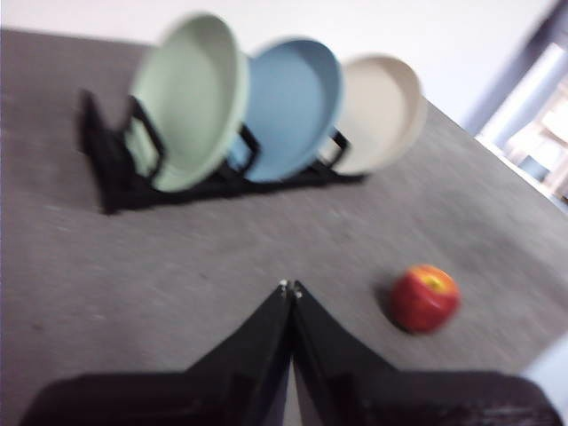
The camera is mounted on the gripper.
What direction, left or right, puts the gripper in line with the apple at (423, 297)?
right
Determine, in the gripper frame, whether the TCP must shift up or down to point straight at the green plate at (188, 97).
up
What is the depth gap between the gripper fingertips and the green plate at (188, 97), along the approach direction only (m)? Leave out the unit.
0.376
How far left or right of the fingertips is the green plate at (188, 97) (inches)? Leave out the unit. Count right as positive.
-4.7
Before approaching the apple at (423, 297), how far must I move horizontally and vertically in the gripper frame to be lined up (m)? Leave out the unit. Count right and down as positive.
[0.138, 0.156]
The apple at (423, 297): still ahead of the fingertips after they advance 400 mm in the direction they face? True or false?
False
